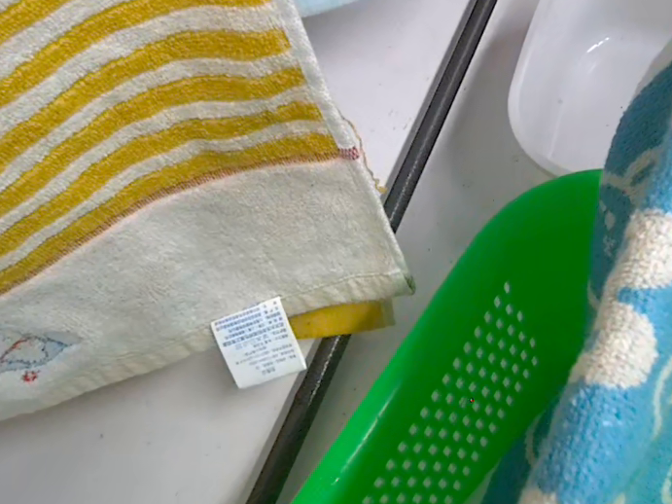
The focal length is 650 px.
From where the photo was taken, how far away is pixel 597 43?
15.38 inches

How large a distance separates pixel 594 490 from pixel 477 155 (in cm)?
29.5

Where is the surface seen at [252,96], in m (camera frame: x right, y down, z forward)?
(-0.025, -0.049, 0.233)

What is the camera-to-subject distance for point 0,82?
213 mm

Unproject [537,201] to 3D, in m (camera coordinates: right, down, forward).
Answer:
(0.083, -0.019, 0.258)

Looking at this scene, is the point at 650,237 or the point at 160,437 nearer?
the point at 650,237

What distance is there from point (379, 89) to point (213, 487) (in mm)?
245

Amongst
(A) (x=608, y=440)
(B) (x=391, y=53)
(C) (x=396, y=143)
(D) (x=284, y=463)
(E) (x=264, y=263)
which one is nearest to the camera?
(A) (x=608, y=440)

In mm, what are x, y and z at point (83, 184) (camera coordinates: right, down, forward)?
(-85, -22, 257)

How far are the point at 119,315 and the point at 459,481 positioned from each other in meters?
0.165

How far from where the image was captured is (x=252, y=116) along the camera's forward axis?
24.2 cm

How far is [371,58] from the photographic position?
0.451m

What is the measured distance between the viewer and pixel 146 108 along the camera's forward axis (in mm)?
244

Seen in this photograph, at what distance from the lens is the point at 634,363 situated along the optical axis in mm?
119

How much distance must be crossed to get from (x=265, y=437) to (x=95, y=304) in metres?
0.108

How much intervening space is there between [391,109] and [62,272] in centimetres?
22.2

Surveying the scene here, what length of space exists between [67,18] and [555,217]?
0.178 m

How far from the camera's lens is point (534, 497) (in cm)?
12.0

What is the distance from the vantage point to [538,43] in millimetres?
340

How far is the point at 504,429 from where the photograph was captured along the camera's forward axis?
303mm

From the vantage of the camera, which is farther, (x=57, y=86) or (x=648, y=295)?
(x=57, y=86)

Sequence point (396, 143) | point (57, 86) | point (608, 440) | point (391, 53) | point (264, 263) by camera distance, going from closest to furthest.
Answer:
point (608, 440), point (57, 86), point (264, 263), point (396, 143), point (391, 53)
